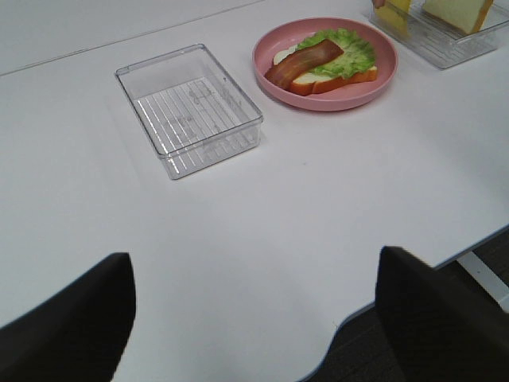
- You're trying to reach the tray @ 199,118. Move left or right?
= left
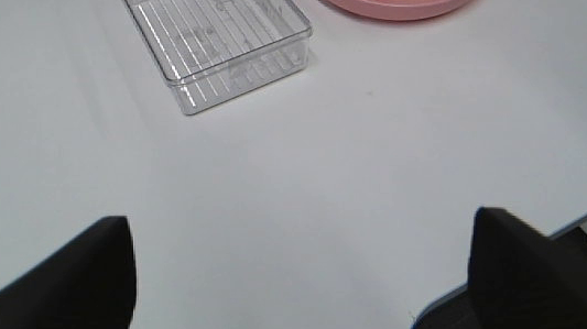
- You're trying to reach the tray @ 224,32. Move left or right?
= left
